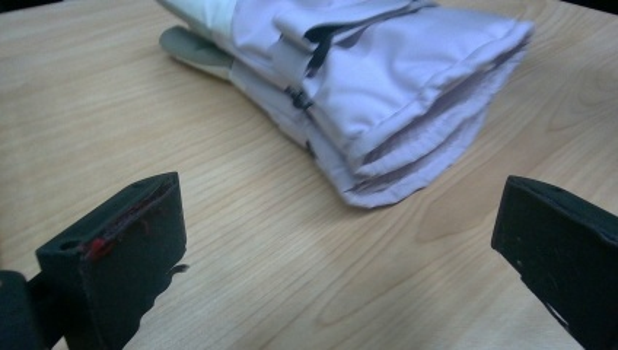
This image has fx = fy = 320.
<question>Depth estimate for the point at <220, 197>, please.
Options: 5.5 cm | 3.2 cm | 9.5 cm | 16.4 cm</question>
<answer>16.4 cm</answer>
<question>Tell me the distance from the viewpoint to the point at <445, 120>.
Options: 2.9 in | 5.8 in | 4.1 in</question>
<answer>5.8 in</answer>
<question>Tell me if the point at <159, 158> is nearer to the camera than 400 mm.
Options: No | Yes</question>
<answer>Yes</answer>
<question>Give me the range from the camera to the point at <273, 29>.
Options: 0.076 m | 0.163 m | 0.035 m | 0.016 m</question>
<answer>0.163 m</answer>
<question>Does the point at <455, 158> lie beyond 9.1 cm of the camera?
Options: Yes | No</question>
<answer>Yes</answer>
